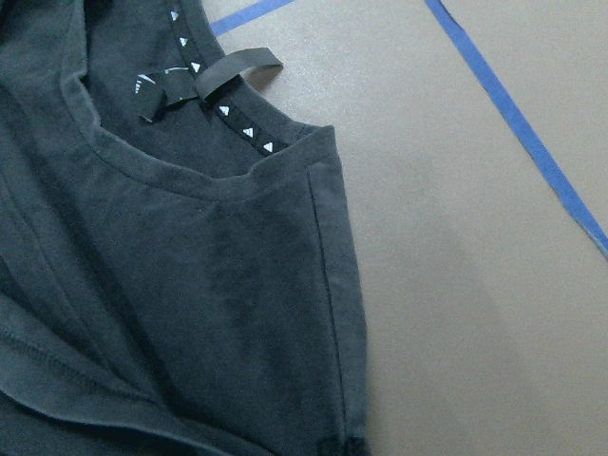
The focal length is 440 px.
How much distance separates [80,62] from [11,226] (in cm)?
10.4

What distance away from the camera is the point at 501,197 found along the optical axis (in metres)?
0.228

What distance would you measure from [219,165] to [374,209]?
0.087 m

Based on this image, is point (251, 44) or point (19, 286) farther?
point (251, 44)

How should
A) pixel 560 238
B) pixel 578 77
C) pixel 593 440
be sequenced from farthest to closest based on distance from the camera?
pixel 578 77, pixel 560 238, pixel 593 440

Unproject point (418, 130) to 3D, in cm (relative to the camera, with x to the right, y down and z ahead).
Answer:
(6.2, -5.3, 24.0)

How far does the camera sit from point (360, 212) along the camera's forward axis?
231 mm

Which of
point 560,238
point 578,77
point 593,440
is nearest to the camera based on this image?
point 593,440

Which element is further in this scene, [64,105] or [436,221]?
[64,105]

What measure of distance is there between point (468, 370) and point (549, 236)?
7.9 cm

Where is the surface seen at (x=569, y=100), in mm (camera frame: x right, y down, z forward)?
(145, -69, 240)

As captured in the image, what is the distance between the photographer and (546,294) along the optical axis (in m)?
0.213

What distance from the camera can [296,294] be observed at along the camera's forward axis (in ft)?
0.714

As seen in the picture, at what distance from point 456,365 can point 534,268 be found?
0.204ft

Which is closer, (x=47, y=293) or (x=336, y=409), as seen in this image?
(x=336, y=409)

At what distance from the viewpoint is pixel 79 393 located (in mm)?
205

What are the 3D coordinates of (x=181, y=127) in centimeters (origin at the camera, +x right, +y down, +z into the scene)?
(-6.9, -5.5, 24.7)

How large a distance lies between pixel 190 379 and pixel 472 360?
135 mm

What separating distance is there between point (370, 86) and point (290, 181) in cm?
7.4

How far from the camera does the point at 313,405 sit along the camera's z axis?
20.3cm

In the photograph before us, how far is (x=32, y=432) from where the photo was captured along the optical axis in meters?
0.201

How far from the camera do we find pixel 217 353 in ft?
0.698

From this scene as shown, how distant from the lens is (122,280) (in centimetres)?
22.7
